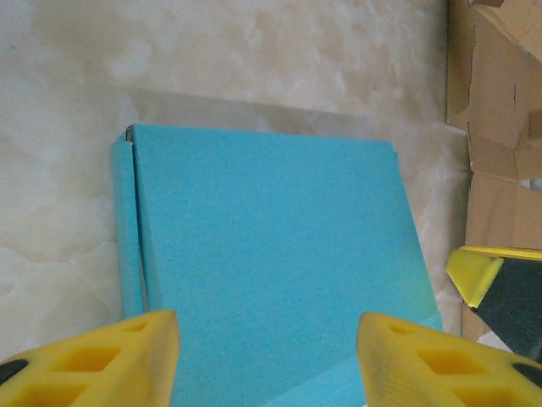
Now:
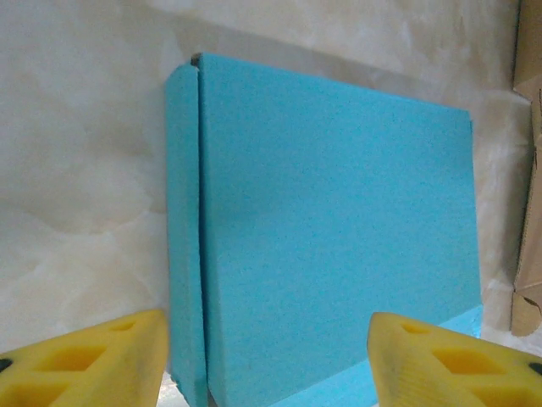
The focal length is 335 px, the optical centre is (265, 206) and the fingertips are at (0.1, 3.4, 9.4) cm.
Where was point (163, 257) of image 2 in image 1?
[121, 280]
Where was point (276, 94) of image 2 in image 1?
[206, 151]
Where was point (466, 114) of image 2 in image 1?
[391, 145]
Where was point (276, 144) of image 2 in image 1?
[210, 191]
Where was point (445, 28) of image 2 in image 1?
[377, 74]
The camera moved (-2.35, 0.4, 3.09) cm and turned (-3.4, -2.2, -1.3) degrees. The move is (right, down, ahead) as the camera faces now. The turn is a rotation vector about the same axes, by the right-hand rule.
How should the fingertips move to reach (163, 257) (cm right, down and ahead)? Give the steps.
Match in image 1: (121, 280)
Lens distortion: small
With the camera's turn undone = (121, 280) rotated by (3.4, 2.2, 1.3) degrees = (136, 255)
Disparity in x = 136 − 163 = -27 px
Pixels from centre = 136 − 265 = -129 px
Depth = (focal length × move right − pixels from centre × move ahead) / disparity = (335 × (-2.35) − (-129) × 3.09) / (-27) = (-787.25 − (-398.61)) / (-27) = -388.64 / (-27) = 14.4 cm
Right of the camera = (x − centre x) × depth / focal length = (163 − 265) × 14.4 / 335 = -4.4 cm
Down from the camera = (y − centre y) × depth / focal length = (257 − 206) × 14.4 / 335 = 2.2 cm
Offset = (right, down, depth) − fingertips = (-4.4, 2.2, 14.4) − (0.1, 3.4, 9.4) = (-4.5, -1.2, 5.0) cm
Is that point where the fingertips would close? no
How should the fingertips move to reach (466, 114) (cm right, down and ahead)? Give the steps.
Match in image 1: (391, 145)
Lens distortion: small
With the camera's turn undone = (391, 145) rotated by (3.4, 2.2, 1.3) degrees = (409, 126)
Disparity in x = 409 − 466 = -57 px
Pixels from centre = 409 − 265 = 144 px
Depth = (focal length × move right − pixels from centre × move ahead) / disparity = (335 × (-2.35) − 144 × 3.09) / (-57) = (-787.25 − 444.96) / (-57) = -1232.21 / (-57) = 21.6 cm
Right of the camera ≈ 13.1 cm
Down from the camera ≈ -6.0 cm
Offset = (right, down, depth) − fingertips = (13.1, -6.0, 21.6) − (0.1, 3.4, 9.4) = (13.0, -9.4, 12.2) cm
Is that point where the fingertips would close? no
